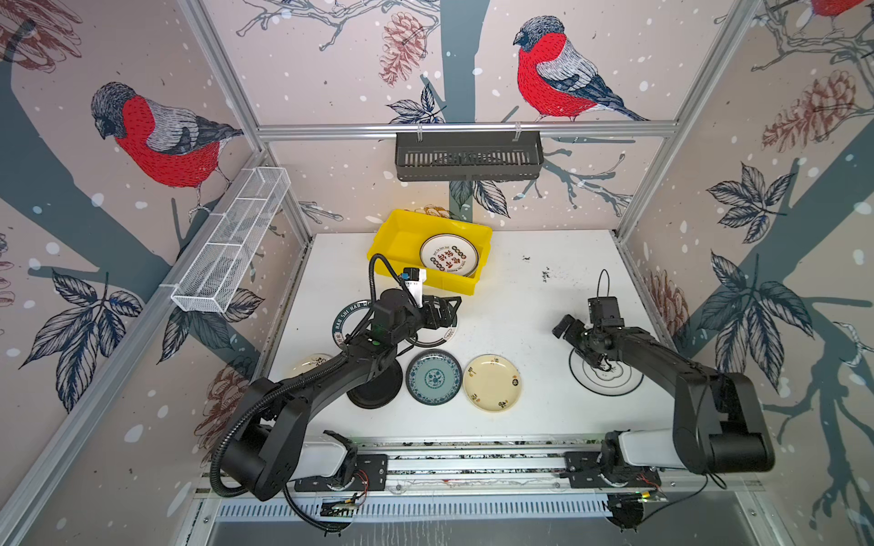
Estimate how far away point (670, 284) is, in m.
1.013
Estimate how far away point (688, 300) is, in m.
0.945
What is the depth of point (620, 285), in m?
1.103
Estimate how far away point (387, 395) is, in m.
0.838
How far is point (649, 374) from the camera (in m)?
0.566
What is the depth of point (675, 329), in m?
0.995
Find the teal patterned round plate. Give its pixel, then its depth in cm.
(434, 377), 89.0 cm
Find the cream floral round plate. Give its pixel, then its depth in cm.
(492, 381), 87.5 cm
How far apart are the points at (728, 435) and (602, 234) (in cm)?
91.3
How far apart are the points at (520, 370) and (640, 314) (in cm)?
45.3
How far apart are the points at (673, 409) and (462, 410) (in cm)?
48.6
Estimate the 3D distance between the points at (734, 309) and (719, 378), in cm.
41.6
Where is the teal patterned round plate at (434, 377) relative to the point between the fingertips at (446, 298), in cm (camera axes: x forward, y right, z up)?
4.6, -3.3, -21.8
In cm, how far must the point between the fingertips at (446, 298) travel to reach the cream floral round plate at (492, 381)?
25.7
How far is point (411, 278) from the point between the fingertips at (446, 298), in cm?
13.4
